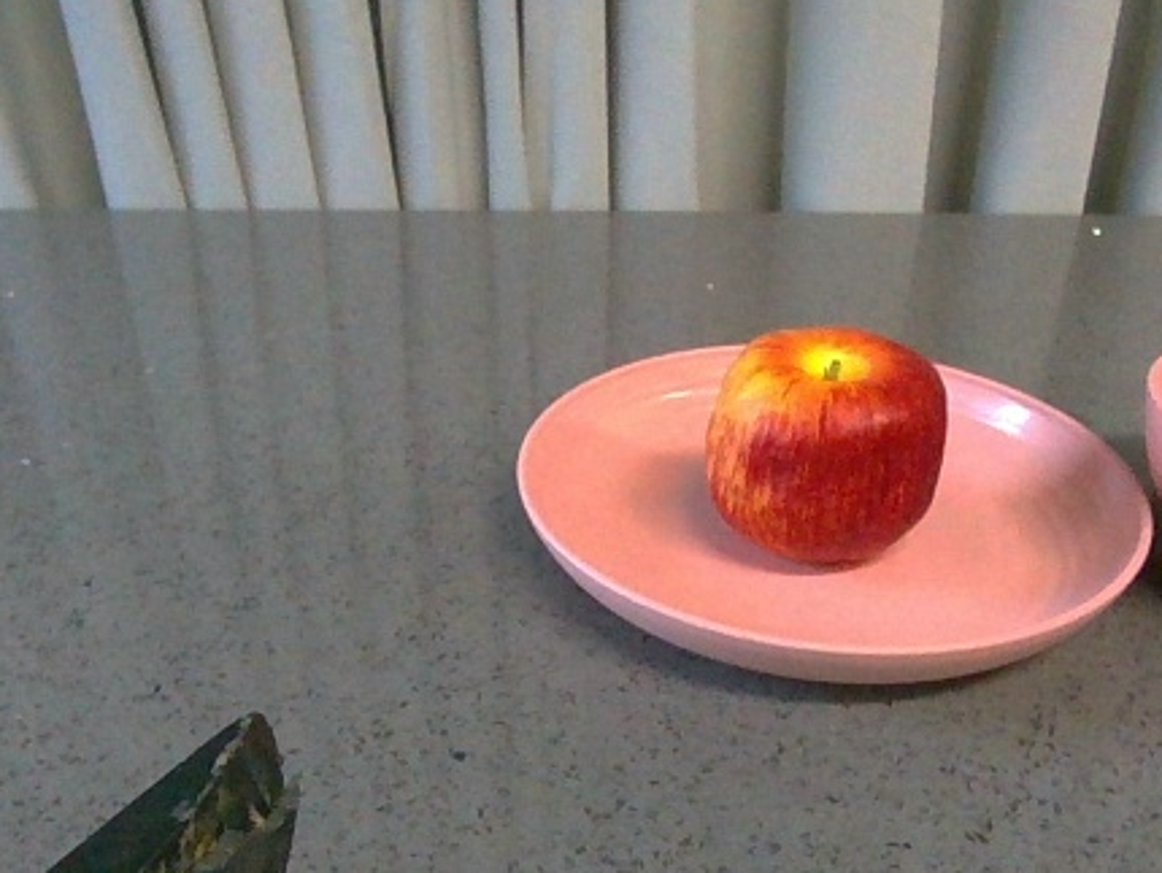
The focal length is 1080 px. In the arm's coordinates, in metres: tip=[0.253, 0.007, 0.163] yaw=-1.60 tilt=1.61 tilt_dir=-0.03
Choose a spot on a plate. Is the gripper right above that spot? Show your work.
Plate: pixel (622, 512)
Where the gripper would land: below the image
Error right in the image ≈ -0.004 m
Error up in the image ≈ 0.234 m
Image right, in the arm's axes = (cos(yaw), sin(yaw)) = (cos(-1.60), sin(-1.60)) = (-0.029, -1.000)
Image up, in the arm's axes = (-sin(yaw), cos(yaw)) = (1.000, -0.029)
Move = error right · image right + error up · image up = -0.004 · (-0.029, -1.000) + 0.234 · (1.000, -0.029) = (0.234, -0.003) m
New position = tip + move = (0.253, 0.007) + (0.234, -0.003) = (0.487, 0.004) m
Length of the move = √(0.234² + (-0.003)²) = 0.234 m
Lined up (within 0.02 m)? 0.234 ≥ 0.02, so no
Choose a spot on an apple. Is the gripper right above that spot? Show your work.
Apple: pixel (825, 444)
Where the gripper would land: below the image
Error right in the image ≈ 0.050 m
Error up in the image ≈ 0.188 m
Image right, in the arm's axes = (cos(yaw), sin(yaw)) = (cos(-1.60), sin(-1.60)) = (-0.029, -1.000)
Image up, in the arm's axes = (-sin(yaw), cos(yaw)) = (1.000, -0.029)
Move = error right · image right + error up · image up = 0.050 · (-0.029, -1.000) + 0.188 · (1.000, -0.029) = (0.187, -0.055) m
New position = tip + move = (0.253, 0.007) + (0.187, -0.055) = (0.440, -0.048) m
Length of the move = √(0.187² + (-0.055)²) = 0.195 m
Lined up (within 0.02 m)? 0.195 ≥ 0.02, so no
